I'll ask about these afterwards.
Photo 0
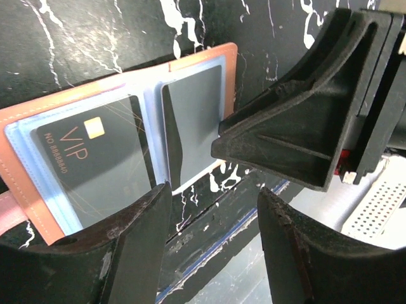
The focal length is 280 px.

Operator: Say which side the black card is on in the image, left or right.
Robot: Left.
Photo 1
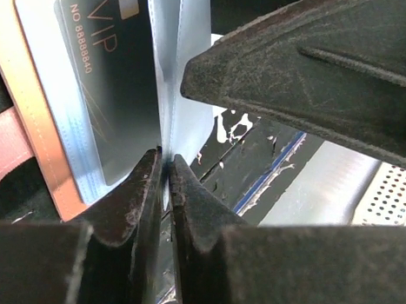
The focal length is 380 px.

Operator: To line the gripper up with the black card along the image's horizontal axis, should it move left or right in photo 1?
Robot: Left.
